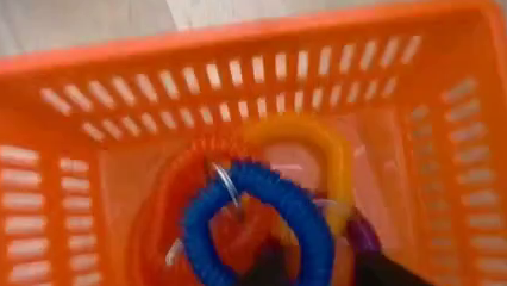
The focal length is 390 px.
[request] Depth to the orange bin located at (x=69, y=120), please.
[reply] Approx. 130 millimeters.
[request] Could you tell me the side and height adjustment to line the gripper up with the orange bin?
[reply] Left by 83 millimeters; up by 33 millimeters.
